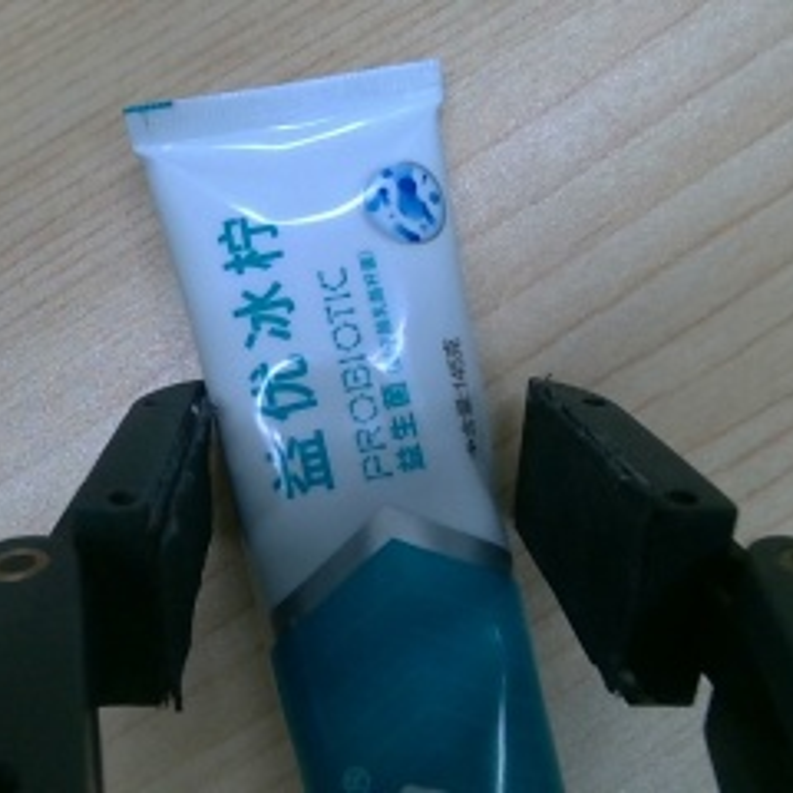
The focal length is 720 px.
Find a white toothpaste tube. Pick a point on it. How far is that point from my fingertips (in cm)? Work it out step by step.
Where the fingertips would meet: at (352, 444), depth: about 11.4 cm
White toothpaste tube: at (299, 170), depth: about 10.0 cm
Forward = object depth - fingertip depth = 10.0 - 11.4 = -1.4 cm
Right of the fingertips: about -0.8 cm
Down from the fingertips: about -3.9 cm
Total distance = sqrt(forward^2 + right^2 + down^2) = sqrt((-1.4)^2 + (-0.8)^2 + (-3.9)^2) = 4.2 cm
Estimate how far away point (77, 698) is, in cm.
5.2
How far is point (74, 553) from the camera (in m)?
0.068
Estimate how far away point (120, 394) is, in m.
0.113
